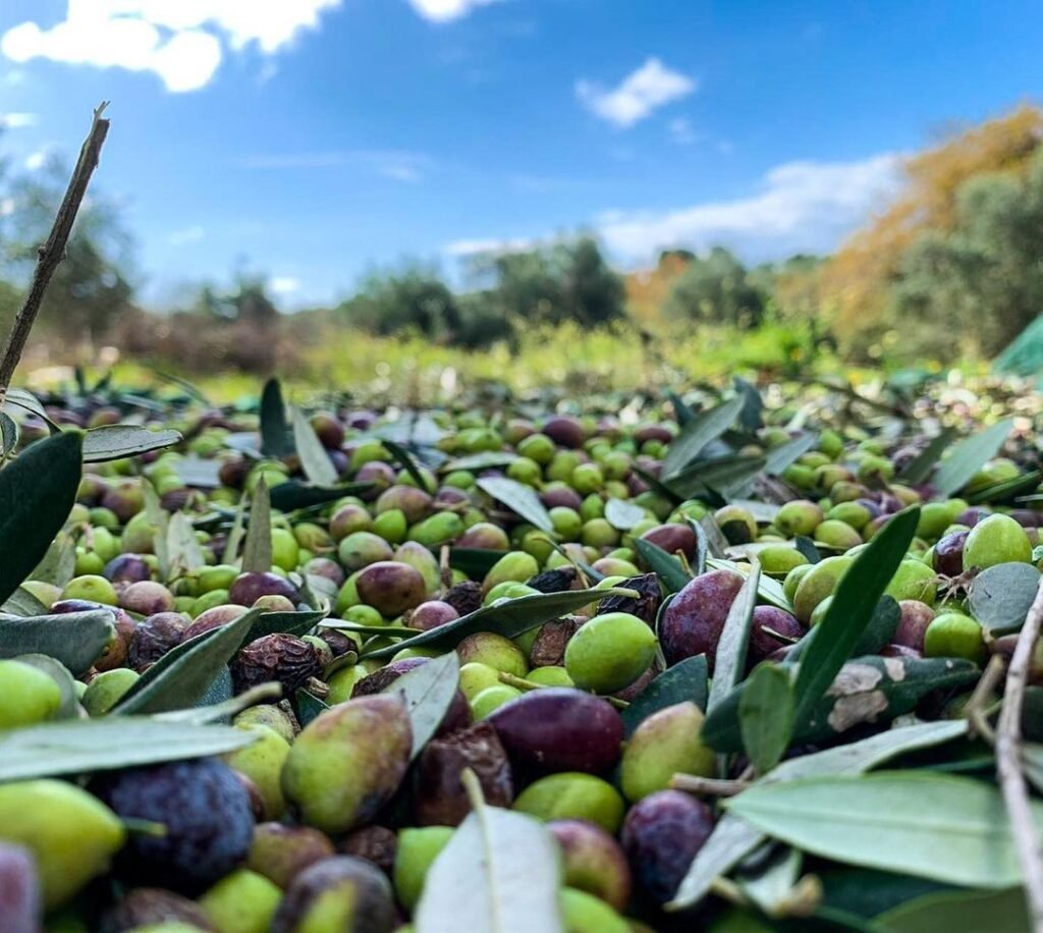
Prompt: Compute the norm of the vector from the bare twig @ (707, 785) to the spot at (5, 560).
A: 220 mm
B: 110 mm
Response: B

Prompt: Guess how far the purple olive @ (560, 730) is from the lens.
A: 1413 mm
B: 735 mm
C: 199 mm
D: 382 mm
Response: C

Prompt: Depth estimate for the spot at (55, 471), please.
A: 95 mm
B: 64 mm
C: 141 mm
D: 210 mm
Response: D

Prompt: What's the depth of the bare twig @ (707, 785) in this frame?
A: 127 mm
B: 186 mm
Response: B

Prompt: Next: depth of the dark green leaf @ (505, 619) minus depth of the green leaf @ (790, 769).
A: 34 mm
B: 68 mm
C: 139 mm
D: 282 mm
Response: B

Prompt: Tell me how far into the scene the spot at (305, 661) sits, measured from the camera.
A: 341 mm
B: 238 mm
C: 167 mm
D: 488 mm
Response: B

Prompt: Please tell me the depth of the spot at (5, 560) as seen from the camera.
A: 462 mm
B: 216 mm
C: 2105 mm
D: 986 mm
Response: B

